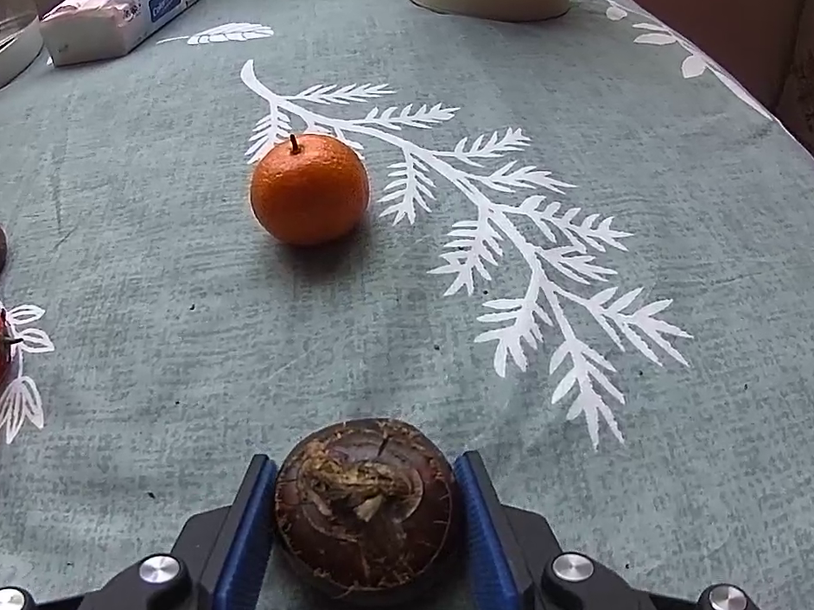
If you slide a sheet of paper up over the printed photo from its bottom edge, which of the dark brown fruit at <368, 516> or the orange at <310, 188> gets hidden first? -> the dark brown fruit
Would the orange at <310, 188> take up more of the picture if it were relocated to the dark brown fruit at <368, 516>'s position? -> yes
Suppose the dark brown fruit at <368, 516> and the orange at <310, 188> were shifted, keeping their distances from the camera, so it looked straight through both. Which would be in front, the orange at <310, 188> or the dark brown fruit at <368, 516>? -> the dark brown fruit
